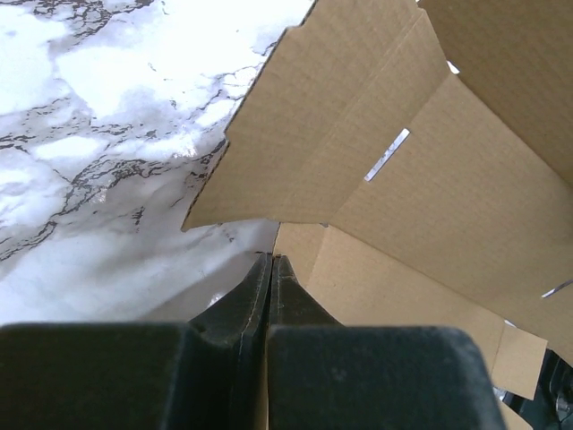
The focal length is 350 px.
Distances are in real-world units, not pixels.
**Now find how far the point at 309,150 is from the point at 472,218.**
4.7 in

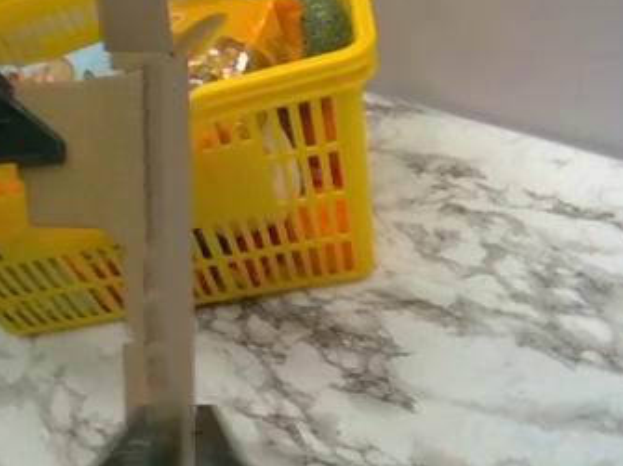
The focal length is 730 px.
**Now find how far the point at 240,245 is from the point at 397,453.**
8.6 in

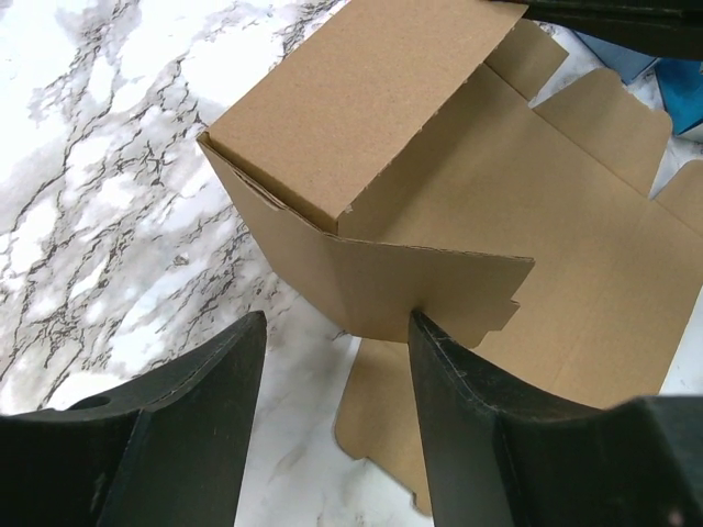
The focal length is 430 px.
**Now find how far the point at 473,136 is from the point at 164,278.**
7.2 in

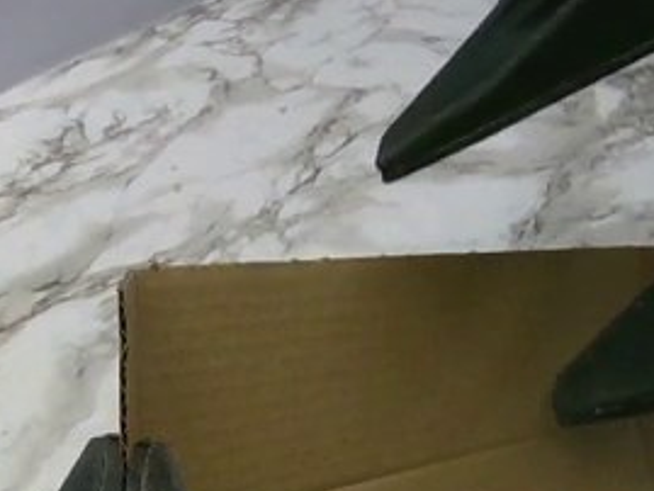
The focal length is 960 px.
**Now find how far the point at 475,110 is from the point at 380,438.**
2.7 in

